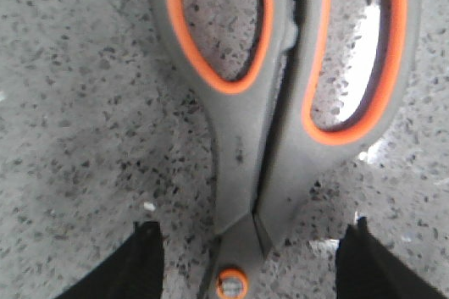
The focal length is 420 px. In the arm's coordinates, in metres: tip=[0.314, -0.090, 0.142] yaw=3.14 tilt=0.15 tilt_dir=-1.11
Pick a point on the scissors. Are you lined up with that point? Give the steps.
Scissors: pixel (272, 151)
Spot straight below the gripper: (254, 226)
Error right in the image ≈ 0.004 m
Error up in the image ≈ 0.025 m
Image right, in the arm's axes = (cos(yaw), sin(yaw)) = (cos(3.14), sin(3.14)) = (-1.000, 0.002)
Image up, in the arm's axes = (-sin(yaw), cos(yaw)) = (-0.002, -1.000)
Move = error right · image right + error up · image up = 0.004 · (-1.000, 0.002) + 0.025 · (-0.002, -1.000) = (-0.004, -0.025) m
Goal = tip + move = (0.314, -0.090) + (-0.004, -0.025) = (0.310, -0.115) m
Length of the move = √((-0.004)² + (-0.025)²) = 0.025 m
Lined up (within 0.02 m)? 0.025 ≥ 0.02, so no
